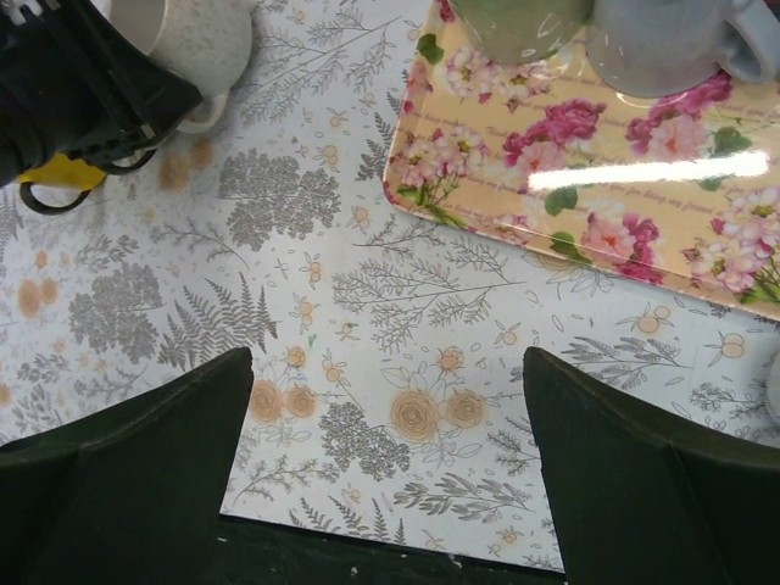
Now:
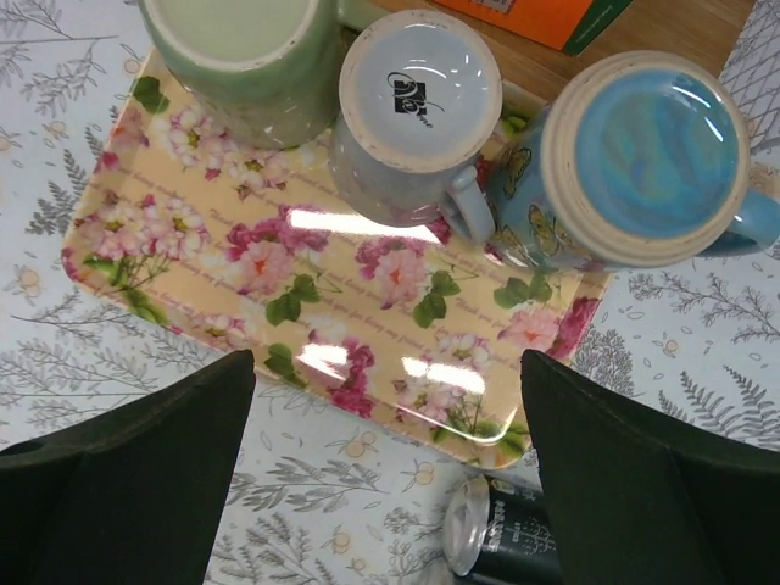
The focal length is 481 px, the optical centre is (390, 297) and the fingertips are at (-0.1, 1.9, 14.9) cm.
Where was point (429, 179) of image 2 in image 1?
[704, 8]
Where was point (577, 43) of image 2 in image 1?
out of view
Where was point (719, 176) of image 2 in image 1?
out of view
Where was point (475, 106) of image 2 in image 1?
out of view
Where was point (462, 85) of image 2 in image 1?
out of view
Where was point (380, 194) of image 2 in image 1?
[647, 58]
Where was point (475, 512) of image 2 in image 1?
out of view
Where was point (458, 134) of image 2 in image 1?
out of view
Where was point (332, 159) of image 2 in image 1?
[590, 51]
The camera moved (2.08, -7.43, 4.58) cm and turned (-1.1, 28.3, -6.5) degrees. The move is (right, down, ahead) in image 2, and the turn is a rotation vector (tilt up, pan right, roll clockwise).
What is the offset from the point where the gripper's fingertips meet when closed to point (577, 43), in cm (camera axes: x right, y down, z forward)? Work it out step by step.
Same point in image 1: out of view, so can't triangulate
Estimated depth ~ 26.3 cm
Right of the camera ~ 10.4 cm
Down from the camera ~ -14.1 cm
From the fingertips = (right, down, depth) - fingertips = (10.4, -14.1, 26.3) - (-0.1, 1.9, 14.9) = (10.5, -16.0, 11.4) cm
Between the fingers? no
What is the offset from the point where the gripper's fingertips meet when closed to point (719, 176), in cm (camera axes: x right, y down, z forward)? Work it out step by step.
Same point in image 1: out of view, so can't triangulate
Estimated depth ~ 18.0 cm
Right of the camera ~ 12.5 cm
Down from the camera ~ -4.6 cm
From the fingertips = (right, down, depth) - fingertips = (12.5, -4.6, 18.0) - (-0.1, 1.9, 14.9) = (12.6, -6.5, 3.1) cm
Between the fingers? no
